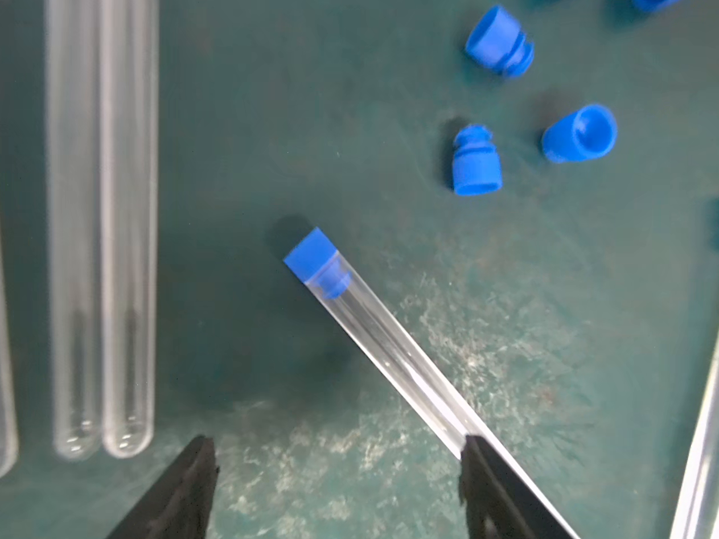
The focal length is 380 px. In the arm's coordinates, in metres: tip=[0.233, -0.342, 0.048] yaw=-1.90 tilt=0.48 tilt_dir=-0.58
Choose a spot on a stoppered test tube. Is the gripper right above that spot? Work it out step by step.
Stoppered test tube: pixel (387, 348)
Going straight down, the gripper lands at: (324, 407)
Error right in the image ≈ 0.022 m
Error up in the image ≈ 0.019 m
Image right, in the arm's axes = (cos(yaw), sin(yaw)) = (cos(-1.90), sin(-1.90)) = (-0.323, -0.946)
Image up, in the arm's axes = (-sin(yaw), cos(yaw)) = (0.946, -0.323)
Move = error right × image right + error up × image up = 0.022 × (-0.323, -0.946) + 0.019 × (0.946, -0.323) = (0.011, -0.027) m
Goal = tip + move = (0.233, -0.342) + (0.011, -0.027) = (0.244, -0.369) m
Distance to move = √(0.011² + (-0.027)²) = 0.029 m
Lined up (within 0.02 m)? 0.029 ≥ 0.02, so no
